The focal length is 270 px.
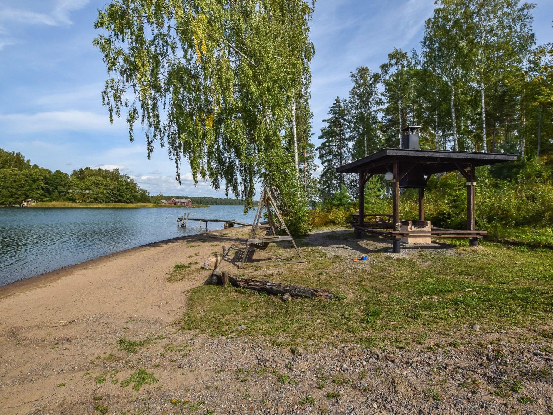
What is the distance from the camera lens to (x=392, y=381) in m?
3.04

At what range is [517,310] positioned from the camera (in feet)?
14.9

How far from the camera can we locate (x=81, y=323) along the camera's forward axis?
5.58m

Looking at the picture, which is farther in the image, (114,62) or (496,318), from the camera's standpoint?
(114,62)

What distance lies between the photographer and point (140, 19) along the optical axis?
10812mm

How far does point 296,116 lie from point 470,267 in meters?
13.6

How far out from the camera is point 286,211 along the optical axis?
13.8m

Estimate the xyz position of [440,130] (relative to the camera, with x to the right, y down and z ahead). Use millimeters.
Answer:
(18449, -8701, 30859)

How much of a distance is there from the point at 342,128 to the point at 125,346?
3732cm

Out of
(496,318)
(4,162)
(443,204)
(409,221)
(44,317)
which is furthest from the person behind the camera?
(4,162)

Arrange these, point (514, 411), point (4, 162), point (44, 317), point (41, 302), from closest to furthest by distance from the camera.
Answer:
1. point (514, 411)
2. point (44, 317)
3. point (41, 302)
4. point (4, 162)

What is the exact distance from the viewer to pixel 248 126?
12.2 meters

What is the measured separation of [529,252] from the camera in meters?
8.71

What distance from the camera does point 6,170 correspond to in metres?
65.9

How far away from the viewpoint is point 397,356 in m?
3.49

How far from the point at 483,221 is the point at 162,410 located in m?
13.0

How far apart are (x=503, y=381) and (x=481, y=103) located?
24415 millimetres

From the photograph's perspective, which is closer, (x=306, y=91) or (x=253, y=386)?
(x=253, y=386)

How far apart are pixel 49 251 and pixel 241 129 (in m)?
14.4

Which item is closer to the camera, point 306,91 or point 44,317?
point 44,317

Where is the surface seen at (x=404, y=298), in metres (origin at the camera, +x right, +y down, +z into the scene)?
(2.54, 1.81, 5.44)

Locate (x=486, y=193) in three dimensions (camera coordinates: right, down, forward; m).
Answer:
(9.29, -0.62, 12.16)

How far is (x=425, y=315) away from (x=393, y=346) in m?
1.27
